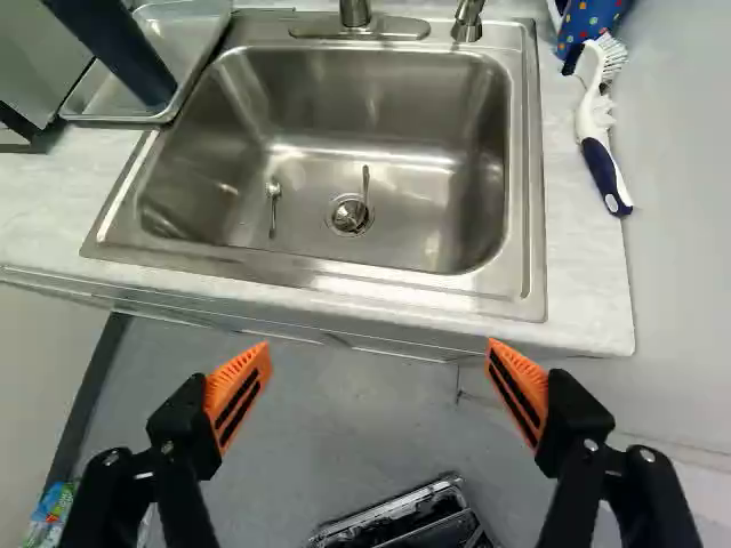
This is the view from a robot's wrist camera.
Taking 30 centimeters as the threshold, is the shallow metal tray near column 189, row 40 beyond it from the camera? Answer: yes
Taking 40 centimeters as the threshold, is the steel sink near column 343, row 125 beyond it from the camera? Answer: yes
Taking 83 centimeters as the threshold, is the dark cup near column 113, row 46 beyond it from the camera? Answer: no
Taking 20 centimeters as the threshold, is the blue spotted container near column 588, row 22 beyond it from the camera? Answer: yes
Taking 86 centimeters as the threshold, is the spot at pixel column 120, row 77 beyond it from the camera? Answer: no
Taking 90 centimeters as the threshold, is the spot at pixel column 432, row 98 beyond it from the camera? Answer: no
